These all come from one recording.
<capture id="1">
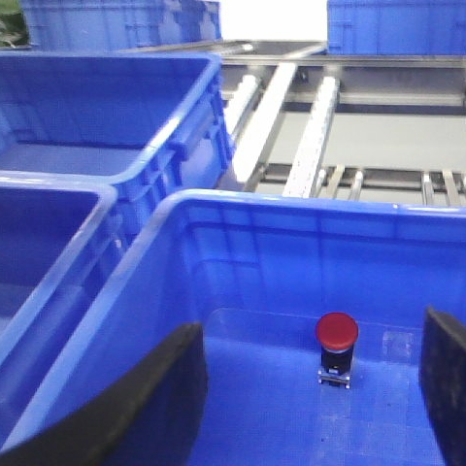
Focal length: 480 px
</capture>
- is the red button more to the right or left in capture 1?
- Right
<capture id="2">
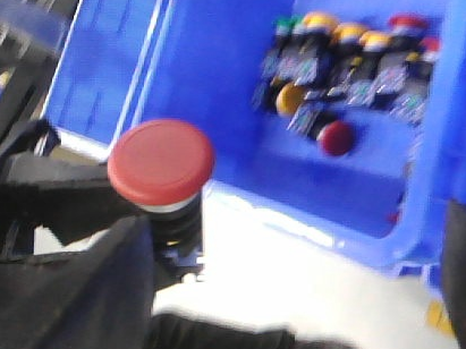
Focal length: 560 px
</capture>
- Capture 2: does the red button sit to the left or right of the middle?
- Left
